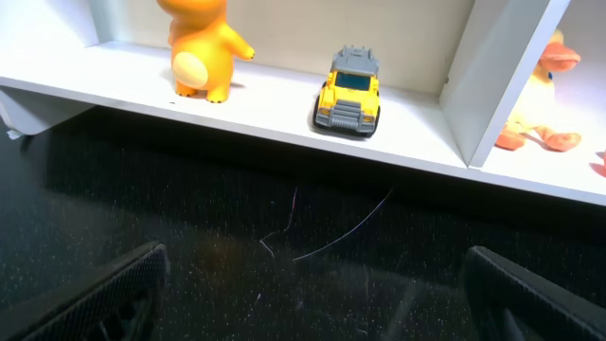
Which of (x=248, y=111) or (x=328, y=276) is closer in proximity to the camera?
(x=328, y=276)

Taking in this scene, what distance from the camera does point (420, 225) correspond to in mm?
351

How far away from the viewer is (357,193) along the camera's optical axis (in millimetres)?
387

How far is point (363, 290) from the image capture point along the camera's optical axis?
27.3 cm

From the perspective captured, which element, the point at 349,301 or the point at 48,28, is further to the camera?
the point at 48,28

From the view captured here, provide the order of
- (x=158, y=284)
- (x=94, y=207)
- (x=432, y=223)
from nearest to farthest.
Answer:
(x=158, y=284) < (x=94, y=207) < (x=432, y=223)

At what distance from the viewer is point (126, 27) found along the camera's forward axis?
1.590 feet

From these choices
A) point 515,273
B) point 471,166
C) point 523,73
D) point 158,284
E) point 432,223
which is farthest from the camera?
point 432,223

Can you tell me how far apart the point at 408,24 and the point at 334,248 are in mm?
301

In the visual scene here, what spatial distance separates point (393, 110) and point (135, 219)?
315 mm

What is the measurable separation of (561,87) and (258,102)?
0.357 m

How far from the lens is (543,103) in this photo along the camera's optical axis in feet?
1.029

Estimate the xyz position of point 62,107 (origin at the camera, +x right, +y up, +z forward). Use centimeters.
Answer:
(-33.2, 9.1, 43.1)

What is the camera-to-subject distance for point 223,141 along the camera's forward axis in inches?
17.94

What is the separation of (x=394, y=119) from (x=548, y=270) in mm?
224

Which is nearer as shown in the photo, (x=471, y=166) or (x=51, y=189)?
(x=471, y=166)

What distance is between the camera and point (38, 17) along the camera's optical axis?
1.302ft

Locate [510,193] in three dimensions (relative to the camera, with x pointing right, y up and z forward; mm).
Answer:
(298, -31, 423)

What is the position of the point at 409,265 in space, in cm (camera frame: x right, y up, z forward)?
(11.2, -9.3, 30.2)

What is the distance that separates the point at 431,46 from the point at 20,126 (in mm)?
545

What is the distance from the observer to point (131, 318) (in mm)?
84

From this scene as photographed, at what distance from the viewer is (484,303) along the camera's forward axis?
8.6cm

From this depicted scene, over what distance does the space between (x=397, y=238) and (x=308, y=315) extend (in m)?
0.137
